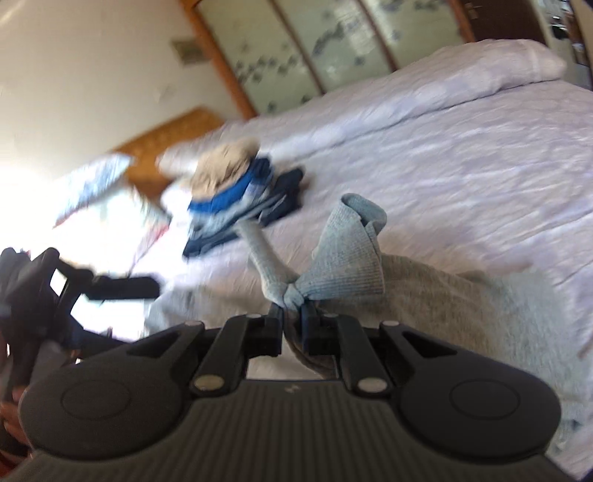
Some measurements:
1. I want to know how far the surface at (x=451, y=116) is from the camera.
It's 0.67 m away.
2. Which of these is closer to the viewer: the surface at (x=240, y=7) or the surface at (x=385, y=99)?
Should be the surface at (x=385, y=99).
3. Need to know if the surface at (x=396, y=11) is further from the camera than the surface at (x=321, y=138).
yep
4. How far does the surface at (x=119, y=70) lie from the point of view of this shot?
1.34 m, roughly.
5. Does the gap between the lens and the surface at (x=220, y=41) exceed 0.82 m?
yep
